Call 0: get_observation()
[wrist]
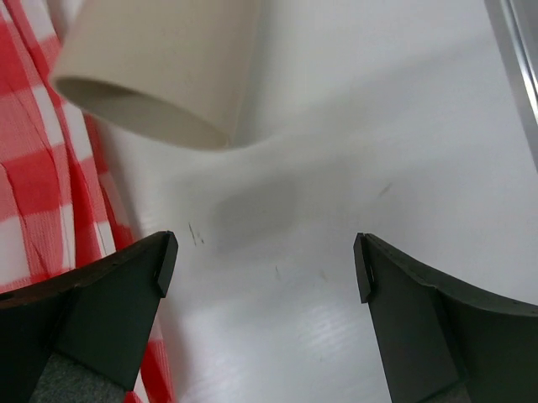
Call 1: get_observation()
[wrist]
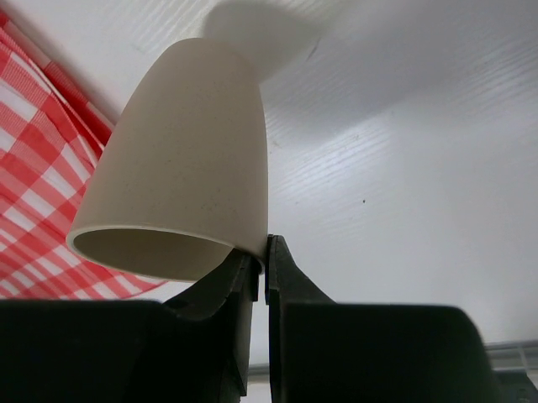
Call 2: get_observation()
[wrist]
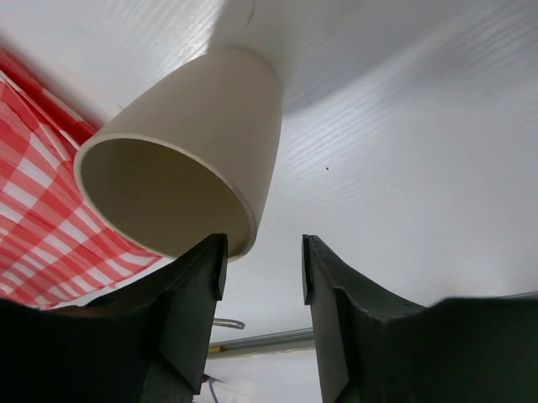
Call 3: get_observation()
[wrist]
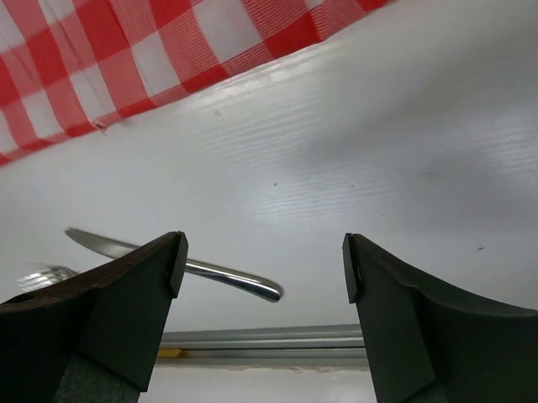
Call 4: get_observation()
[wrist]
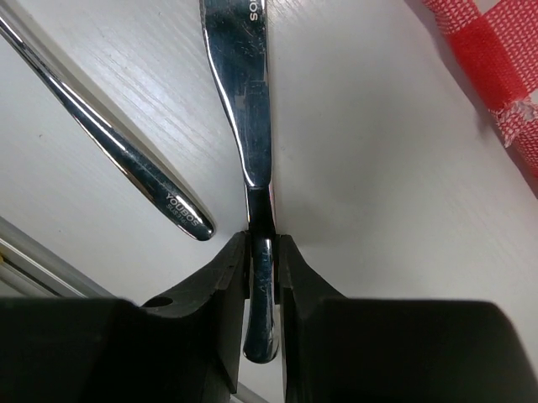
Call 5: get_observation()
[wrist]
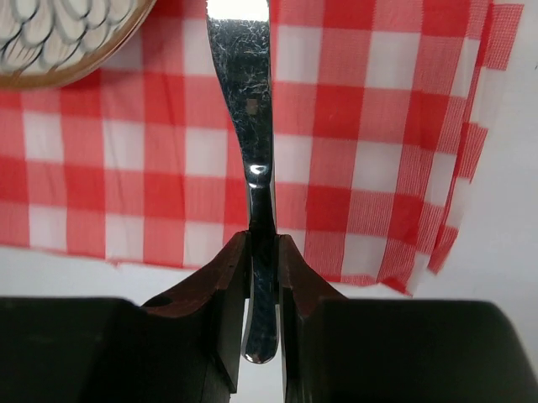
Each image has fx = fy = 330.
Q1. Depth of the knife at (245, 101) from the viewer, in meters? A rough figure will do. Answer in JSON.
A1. {"answer_m": 0.12}

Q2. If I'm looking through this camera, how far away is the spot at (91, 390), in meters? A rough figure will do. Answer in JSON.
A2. {"answer_m": 0.03}

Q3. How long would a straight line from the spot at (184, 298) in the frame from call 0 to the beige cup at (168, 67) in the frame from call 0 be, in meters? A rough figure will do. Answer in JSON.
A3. {"answer_m": 0.13}

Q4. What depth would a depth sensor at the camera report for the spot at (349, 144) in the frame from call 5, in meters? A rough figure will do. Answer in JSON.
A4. {"answer_m": 0.21}

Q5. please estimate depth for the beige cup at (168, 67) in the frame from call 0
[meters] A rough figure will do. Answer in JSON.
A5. {"answer_m": 0.12}

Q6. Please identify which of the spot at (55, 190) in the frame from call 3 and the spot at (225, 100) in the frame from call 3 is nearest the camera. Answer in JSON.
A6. {"answer": "spot at (225, 100) in the frame from call 3"}

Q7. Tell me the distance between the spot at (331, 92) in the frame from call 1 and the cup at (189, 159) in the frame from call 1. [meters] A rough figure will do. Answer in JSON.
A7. {"answer_m": 0.11}

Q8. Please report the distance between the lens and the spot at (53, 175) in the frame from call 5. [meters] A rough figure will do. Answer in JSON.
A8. {"answer_m": 0.23}

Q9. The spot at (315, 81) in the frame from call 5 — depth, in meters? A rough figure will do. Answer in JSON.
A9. {"answer_m": 0.20}

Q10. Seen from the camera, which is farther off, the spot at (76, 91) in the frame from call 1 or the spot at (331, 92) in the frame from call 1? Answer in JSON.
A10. {"answer": "spot at (76, 91) in the frame from call 1"}

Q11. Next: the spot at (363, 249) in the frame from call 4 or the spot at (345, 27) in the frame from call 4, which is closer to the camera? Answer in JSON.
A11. {"answer": "spot at (345, 27) in the frame from call 4"}

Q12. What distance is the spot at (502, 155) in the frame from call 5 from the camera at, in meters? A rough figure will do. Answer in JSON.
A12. {"answer_m": 0.21}

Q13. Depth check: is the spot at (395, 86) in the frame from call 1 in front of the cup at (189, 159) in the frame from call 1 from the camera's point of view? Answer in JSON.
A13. {"answer": false}

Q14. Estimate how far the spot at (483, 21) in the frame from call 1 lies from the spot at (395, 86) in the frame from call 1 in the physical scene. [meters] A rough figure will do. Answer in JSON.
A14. {"answer_m": 0.05}

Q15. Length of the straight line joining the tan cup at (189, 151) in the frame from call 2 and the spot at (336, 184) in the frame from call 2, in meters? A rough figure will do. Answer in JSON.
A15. {"answer_m": 0.16}

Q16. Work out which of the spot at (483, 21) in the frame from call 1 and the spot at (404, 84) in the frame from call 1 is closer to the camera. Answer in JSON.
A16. {"answer": "spot at (483, 21) in the frame from call 1"}

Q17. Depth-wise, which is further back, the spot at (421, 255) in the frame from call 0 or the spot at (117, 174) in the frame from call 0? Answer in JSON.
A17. {"answer": "spot at (421, 255) in the frame from call 0"}

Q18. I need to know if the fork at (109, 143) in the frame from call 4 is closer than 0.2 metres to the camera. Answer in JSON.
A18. {"answer": true}

